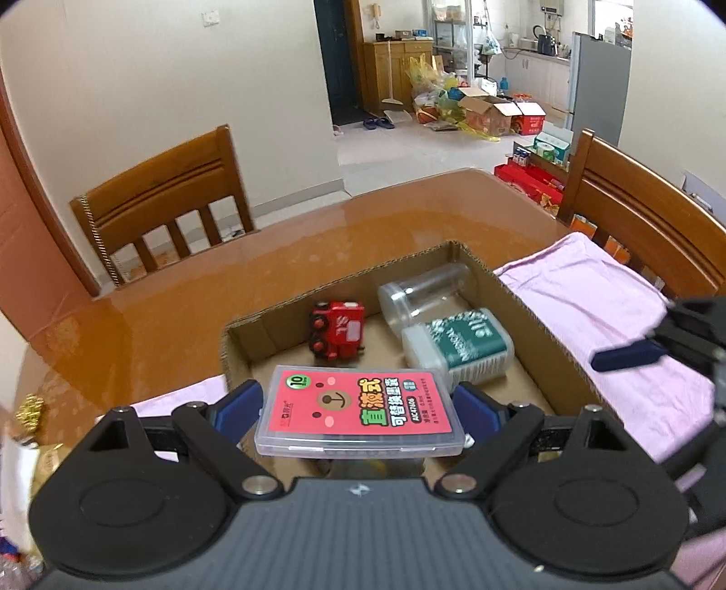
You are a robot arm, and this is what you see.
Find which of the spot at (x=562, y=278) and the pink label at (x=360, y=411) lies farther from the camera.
spot at (x=562, y=278)

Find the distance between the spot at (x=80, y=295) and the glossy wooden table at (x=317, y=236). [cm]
195.0

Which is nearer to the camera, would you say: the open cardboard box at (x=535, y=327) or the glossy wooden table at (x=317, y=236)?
open cardboard box

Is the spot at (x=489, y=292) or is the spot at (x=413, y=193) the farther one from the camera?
spot at (x=413, y=193)

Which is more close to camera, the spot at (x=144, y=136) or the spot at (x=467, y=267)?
spot at (x=467, y=267)

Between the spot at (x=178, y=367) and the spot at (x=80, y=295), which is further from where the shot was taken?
spot at (x=80, y=295)

